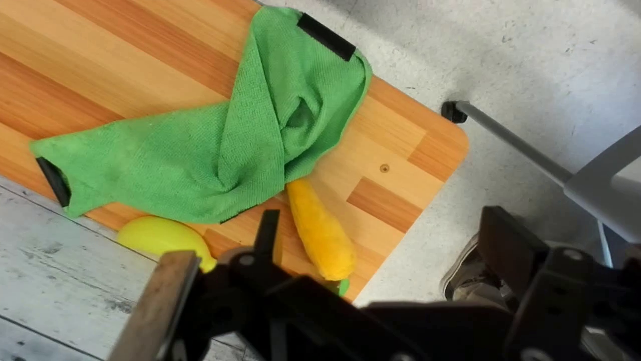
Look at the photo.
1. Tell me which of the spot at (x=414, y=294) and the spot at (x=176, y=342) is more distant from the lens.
the spot at (x=414, y=294)
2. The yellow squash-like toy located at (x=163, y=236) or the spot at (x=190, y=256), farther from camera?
the yellow squash-like toy located at (x=163, y=236)
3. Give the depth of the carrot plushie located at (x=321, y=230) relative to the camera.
12.4 inches
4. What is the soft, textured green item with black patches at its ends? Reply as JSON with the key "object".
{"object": "cloth"}
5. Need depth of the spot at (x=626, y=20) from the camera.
33.2 inches
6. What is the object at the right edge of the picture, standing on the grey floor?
Part of a grey chair
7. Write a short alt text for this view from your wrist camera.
A green cloth and yellow toy-like objects lie by a robot gripper on a wooden surface, with a grey floor to the right.
